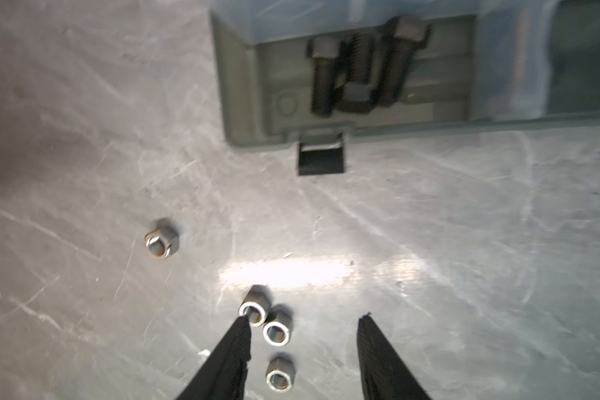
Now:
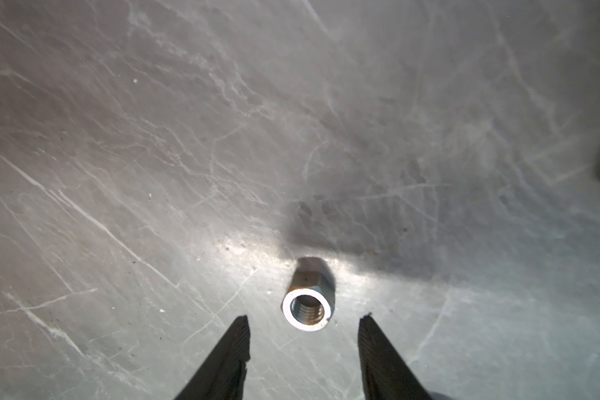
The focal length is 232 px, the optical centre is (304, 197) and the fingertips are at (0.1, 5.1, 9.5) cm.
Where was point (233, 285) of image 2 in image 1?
[128, 249]
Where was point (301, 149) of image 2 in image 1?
[134, 159]
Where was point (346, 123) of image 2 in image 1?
[149, 141]
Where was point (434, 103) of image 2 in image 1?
[182, 120]
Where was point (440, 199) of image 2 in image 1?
[204, 166]
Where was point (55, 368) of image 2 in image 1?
[47, 346]
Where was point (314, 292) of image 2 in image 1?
[155, 234]
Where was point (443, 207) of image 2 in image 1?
[208, 170]
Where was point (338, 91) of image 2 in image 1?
[141, 127]
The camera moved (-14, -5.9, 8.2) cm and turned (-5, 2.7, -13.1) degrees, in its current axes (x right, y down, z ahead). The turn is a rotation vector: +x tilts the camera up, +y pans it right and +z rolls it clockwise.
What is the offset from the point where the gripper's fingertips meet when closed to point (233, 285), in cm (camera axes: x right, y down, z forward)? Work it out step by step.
Match in image 1: (128, 249)
Lens distortion: small
With the camera's turn undone = (128, 249) rotated by (5, -2.7, 13.1) degrees = (107, 186)
Disparity in x = 107 − 233 = -126 px
Pixels from centre = 107 − 304 = -197 px
Depth = (focal length × move right − pixels from centre × move ahead) / disparity = (232 × (-14) − (-197) × 8.2) / (-126) = (-3248 − (-1615.4)) / (-126) = -1632.6 / (-126) = 13.0 cm
Right of the camera ≈ -3.9 cm
Down from the camera ≈ 4.6 cm
Offset = (right, down, depth) − fingertips = (-3.9, 4.6, 13.0) − (0.1, 5.1, 9.5) = (-4.0, -0.5, 3.5) cm
Between the fingers? no
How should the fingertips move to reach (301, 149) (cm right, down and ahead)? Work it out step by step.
Match in image 1: (134, 159)
Lens distortion: small
With the camera's turn undone = (134, 159) rotated by (5, -2.7, 13.1) degrees = (128, 95)
Disparity in x = 128 − 301 = -173 px
Pixels from centre = 128 − 304 = -176 px
Depth = (focal length × move right − pixels from centre × move ahead) / disparity = (232 × (-14) − (-176) × 8.2) / (-173) = (-3248 − (-1443.2)) / (-173) = -1804.8 / (-173) = 10.4 cm
Right of the camera = (x − centre x) × depth / focal length = (301 − 304) × 10.4 / 232 = -0.1 cm
Down from the camera = (y − centre y) × depth / focal length = (149 − 197) × 10.4 / 232 = -2.2 cm
Offset = (right, down, depth) − fingertips = (-0.1, -2.2, 10.4) − (0.1, 5.1, 9.5) = (-0.2, -7.3, 0.9) cm
Between the fingers? no
